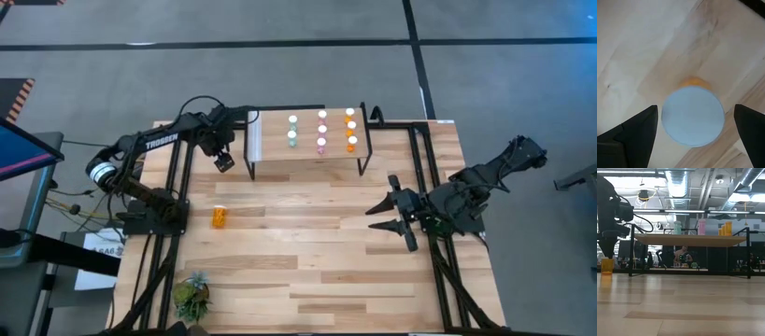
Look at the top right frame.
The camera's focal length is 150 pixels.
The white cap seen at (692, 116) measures 5 centimeters across.
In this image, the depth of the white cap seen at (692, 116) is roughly 11 centimeters.
